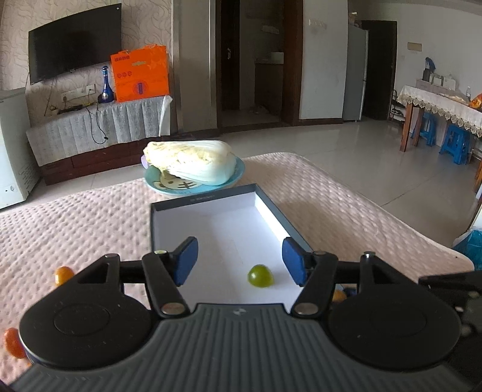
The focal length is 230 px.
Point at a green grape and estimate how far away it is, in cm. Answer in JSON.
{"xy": [261, 276], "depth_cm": 23.7}
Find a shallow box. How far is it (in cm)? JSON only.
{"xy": [271, 208], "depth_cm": 32.5}
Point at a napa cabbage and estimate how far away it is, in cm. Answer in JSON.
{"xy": [193, 161], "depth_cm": 40.3}
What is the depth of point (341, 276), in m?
0.088
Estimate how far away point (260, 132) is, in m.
2.451
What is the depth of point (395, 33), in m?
2.393
